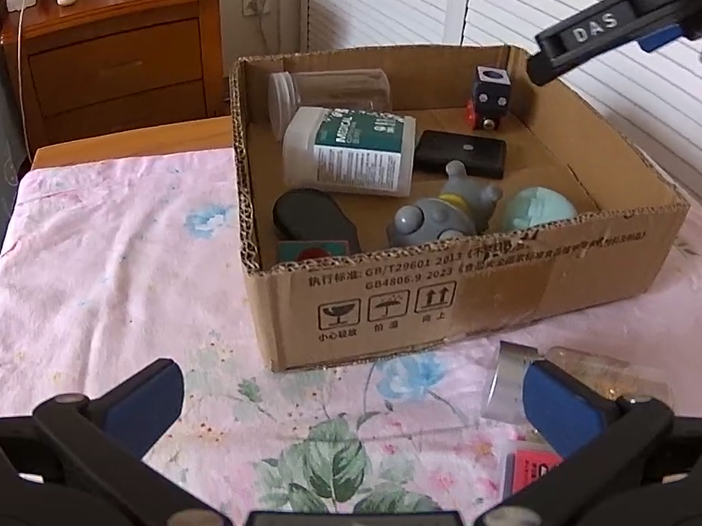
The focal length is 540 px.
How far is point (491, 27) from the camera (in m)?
0.77
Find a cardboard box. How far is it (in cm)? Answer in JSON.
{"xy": [505, 288], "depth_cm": 26.9}
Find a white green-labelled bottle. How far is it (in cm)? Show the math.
Pixel: (353, 154)
Endpoints: (281, 146), (413, 156)
Apparent size = √((413 - 281)² + (156 - 146)²) = 132 px
Physical size ≈ 8.3 cm
Depth = focal length · physical size / apparent size = 540 · 8.3 / 132 = 34.0 cm
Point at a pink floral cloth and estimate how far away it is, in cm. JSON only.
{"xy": [107, 273], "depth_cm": 32.0}
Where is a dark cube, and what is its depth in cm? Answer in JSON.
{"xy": [492, 93], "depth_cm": 41.0}
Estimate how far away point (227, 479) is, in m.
0.23
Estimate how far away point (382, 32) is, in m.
1.12
